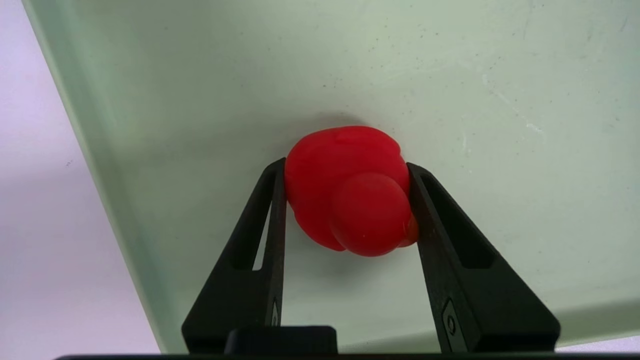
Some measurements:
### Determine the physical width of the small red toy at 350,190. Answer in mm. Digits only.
45

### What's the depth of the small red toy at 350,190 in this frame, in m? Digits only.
0.107

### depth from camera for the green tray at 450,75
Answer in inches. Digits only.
4.8

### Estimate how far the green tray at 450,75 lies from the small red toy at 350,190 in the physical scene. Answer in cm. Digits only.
6.0

